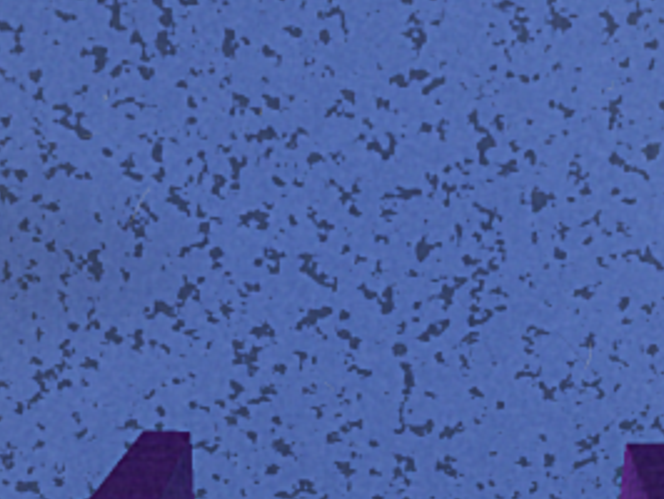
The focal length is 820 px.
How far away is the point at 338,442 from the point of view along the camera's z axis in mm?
221

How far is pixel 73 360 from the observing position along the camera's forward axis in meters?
0.220

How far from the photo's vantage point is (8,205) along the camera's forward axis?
20.7 cm

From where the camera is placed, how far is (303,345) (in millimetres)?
212

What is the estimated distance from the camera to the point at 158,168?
200 millimetres

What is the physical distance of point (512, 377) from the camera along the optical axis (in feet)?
0.687
